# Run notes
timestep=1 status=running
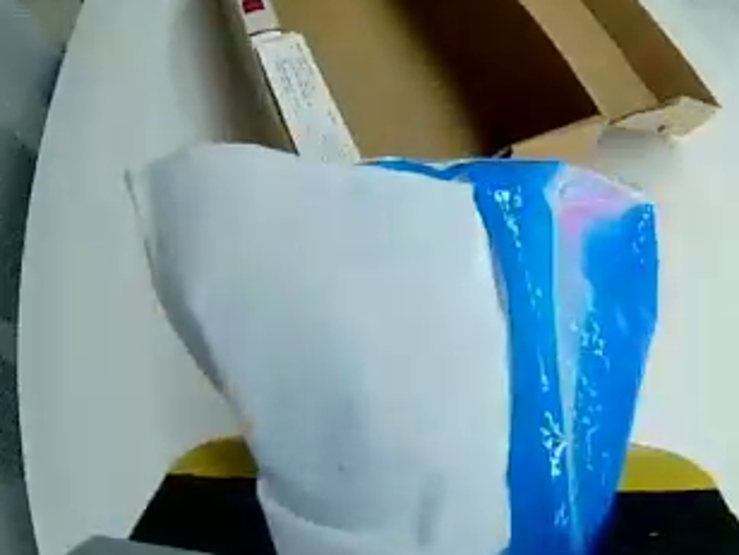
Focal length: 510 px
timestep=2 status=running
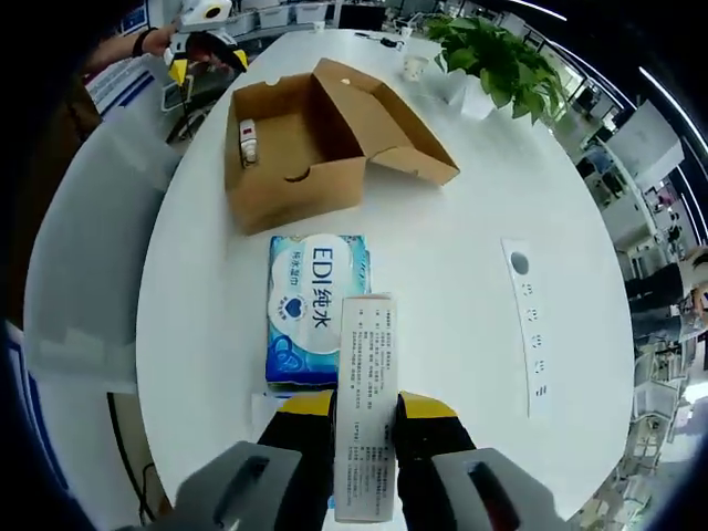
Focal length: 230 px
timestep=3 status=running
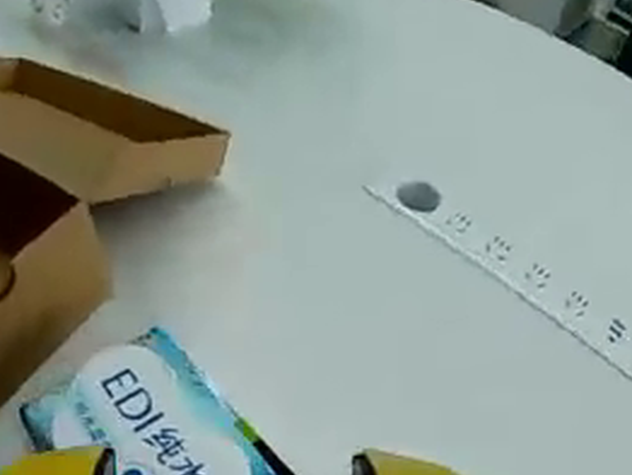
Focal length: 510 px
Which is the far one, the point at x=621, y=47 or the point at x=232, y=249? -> The point at x=621, y=47 is more distant.
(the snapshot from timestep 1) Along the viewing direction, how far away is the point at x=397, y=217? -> Approximately 0.078 meters.
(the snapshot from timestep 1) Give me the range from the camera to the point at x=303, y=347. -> 0.071 meters or so.
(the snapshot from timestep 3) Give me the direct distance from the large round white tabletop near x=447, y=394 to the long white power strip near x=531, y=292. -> They're about 0.125 meters apart.
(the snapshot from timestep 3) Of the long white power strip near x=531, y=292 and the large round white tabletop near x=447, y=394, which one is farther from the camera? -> Probably the long white power strip.
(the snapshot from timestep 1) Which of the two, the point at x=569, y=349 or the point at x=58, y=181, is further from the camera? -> The more distant is the point at x=58, y=181.
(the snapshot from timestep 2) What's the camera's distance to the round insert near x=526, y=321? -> About 0.294 meters from the camera.
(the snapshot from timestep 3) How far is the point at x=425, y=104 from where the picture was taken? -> Close to 0.574 meters.
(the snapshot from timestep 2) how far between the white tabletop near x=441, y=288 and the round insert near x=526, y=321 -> About 0.156 meters.
